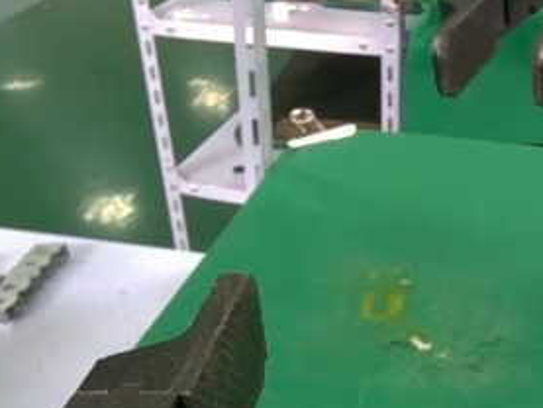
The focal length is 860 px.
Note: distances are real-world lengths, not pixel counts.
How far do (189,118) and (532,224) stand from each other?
195.2 centimetres

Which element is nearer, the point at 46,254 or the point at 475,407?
the point at 475,407

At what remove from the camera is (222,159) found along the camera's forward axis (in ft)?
5.002

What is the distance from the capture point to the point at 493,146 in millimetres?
789

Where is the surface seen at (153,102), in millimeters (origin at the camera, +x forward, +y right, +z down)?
(1450, -177, -160)

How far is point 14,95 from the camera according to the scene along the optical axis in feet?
9.085

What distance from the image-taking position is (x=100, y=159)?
2403 mm

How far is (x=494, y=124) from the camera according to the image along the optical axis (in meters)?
1.181

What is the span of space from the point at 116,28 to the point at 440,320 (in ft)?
9.044

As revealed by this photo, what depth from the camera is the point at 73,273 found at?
81.1 centimetres

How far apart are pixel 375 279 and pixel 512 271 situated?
0.344 feet

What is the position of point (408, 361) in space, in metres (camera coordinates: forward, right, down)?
(0.560, 0.091, 0.105)

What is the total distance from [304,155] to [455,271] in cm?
21.2

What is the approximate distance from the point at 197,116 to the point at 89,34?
78.1 cm

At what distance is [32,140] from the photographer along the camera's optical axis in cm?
252.6

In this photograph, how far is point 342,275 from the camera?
2.102 feet

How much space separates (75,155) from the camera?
2426mm

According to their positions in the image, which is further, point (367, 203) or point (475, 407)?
point (367, 203)

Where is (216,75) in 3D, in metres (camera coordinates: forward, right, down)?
(2.794, -0.153, -0.399)

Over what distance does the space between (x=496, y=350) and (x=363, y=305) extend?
0.338ft
